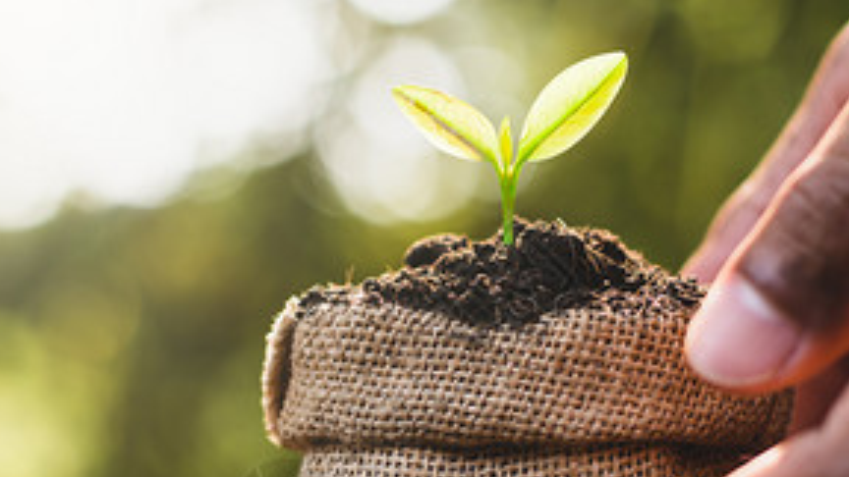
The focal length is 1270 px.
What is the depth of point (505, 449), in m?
0.211
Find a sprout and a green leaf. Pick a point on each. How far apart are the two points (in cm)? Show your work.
Sprout: at (540, 122), depth ≈ 22.3 cm
Green leaf: at (570, 107), depth ≈ 22.2 cm
Difference across the image ≈ 0.6 cm
Depth difference = 22.3 − 22.2 = 0.1 cm
Distance = √(difference across the image² + depth difference²) = √(0.6² + 0.1²) = 0.6 cm
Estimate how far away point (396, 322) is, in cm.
21.4
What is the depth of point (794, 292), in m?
0.176
